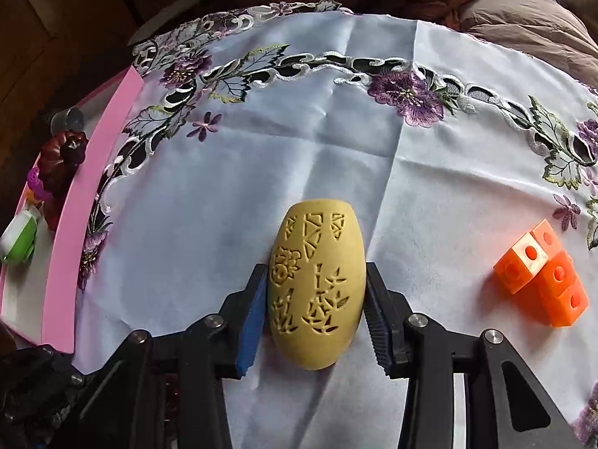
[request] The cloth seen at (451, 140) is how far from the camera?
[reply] Its depth is about 15.1 centimeters.
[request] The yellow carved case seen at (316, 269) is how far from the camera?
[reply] Its depth is about 10.0 centimeters.
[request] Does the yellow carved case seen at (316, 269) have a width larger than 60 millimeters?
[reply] no
